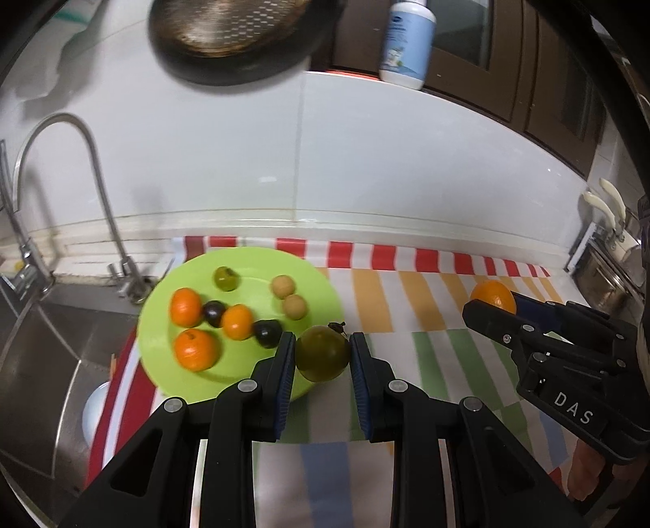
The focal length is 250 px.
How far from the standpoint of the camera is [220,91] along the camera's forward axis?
0.703 feet

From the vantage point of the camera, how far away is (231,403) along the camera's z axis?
65mm

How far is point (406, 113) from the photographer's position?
0.250 m

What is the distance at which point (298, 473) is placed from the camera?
0.148 m

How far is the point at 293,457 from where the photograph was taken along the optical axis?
0.159m

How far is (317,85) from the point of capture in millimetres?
224

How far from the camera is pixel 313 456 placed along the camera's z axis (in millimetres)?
161

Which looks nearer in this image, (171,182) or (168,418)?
(168,418)

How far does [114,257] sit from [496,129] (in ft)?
2.082

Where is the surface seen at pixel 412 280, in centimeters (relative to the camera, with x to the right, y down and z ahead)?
(12.8, 0.6, 34.0)

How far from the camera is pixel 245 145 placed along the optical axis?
0.873ft

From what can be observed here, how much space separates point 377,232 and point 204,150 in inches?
10.34

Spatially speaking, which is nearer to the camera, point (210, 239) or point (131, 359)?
point (131, 359)

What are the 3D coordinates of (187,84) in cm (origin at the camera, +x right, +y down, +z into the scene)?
(-16.0, -22.7, 19.8)

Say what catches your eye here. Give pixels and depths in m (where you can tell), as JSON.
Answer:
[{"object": "lime green plate", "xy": [248, 264], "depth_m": 0.310}, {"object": "steel sink", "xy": [36, 345]}, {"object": "green fruit", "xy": [322, 353], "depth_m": 0.105}, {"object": "white backsplash", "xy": [365, 171], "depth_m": 0.303}, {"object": "dark pan", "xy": [235, 36]}, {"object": "blue-white bottle", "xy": [406, 41]}]

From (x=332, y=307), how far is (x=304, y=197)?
15.3 centimetres

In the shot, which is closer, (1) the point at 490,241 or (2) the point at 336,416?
(2) the point at 336,416

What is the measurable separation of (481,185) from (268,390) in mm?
405
